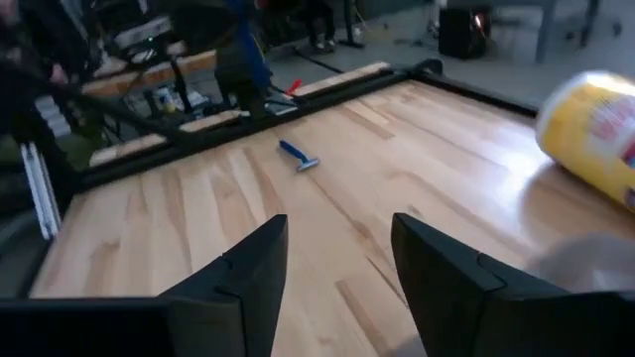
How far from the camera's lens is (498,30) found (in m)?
3.583

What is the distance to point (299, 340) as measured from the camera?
0.273 meters

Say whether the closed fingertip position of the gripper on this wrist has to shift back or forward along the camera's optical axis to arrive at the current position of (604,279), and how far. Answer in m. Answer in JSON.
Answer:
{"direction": "forward", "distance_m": 0.099}

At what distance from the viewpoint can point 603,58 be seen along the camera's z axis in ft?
8.942

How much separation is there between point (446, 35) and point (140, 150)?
3555mm

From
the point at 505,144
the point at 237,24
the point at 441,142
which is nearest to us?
the point at 237,24

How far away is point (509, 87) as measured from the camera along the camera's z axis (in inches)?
102.33

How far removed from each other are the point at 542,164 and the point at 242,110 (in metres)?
0.514

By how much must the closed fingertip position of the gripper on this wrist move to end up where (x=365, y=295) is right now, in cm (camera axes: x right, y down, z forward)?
(3.6, 9.1, 18.9)

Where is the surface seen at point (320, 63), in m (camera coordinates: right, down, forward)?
(0.065, -1.375, 3.927)

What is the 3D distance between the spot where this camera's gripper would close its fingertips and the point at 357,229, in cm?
26.9

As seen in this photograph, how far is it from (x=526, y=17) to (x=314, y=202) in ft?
13.632

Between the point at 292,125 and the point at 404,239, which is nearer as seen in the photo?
the point at 404,239

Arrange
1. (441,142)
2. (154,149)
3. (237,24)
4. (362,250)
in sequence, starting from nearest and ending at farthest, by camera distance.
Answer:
(237,24) → (362,250) → (441,142) → (154,149)

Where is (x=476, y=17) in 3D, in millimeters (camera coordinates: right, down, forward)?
(1575, -1559, 3121)

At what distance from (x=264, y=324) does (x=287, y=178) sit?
1.365ft

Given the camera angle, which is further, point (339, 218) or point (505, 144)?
point (505, 144)

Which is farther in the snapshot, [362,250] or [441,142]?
[441,142]

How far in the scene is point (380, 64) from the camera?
2.820 ft

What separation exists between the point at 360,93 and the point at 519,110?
0.311 metres

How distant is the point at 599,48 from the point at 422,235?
4.018 metres

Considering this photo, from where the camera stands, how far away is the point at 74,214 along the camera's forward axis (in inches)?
20.32

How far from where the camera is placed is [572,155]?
33.7 cm

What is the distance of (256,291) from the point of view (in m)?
0.068

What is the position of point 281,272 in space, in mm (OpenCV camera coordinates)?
(-10, 27, 93)

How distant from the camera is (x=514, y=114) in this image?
522mm

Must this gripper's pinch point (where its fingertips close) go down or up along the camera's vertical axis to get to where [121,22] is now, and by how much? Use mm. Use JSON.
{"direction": "up", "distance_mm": 147}
